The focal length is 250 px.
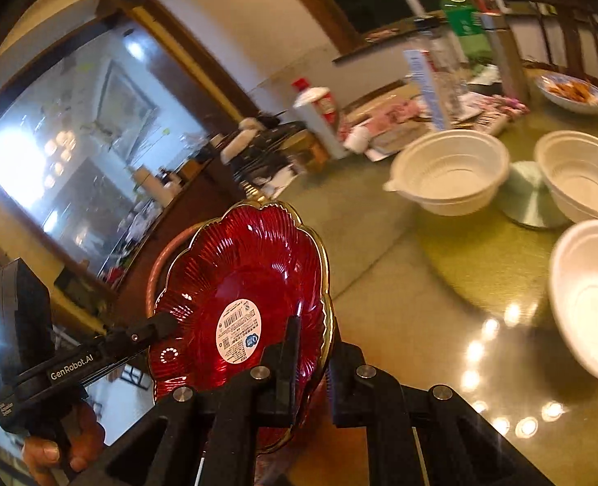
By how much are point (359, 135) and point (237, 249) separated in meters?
0.365

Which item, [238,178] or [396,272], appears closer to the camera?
[396,272]

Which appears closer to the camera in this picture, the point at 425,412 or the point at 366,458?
the point at 425,412

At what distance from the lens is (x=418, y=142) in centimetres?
29.5

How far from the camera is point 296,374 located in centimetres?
8.1

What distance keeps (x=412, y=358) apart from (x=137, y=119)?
5.920 feet

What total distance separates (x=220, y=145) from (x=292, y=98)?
0.699m

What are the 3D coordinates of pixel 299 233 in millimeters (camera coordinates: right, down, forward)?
(0, -5, 144)

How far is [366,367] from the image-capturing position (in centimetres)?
7.8

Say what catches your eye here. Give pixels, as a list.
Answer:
- snack plate [569,93]

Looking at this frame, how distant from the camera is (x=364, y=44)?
116.3 centimetres

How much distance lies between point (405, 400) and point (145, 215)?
135.2cm

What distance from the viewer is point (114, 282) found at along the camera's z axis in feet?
3.164

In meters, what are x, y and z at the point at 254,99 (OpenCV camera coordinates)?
(-0.370, -1.168, 1.792)

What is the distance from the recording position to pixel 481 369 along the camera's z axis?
15.8 cm

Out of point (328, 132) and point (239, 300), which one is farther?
point (328, 132)

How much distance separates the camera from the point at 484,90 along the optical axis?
14.42 inches

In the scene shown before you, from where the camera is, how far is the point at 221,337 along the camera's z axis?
16.7 centimetres
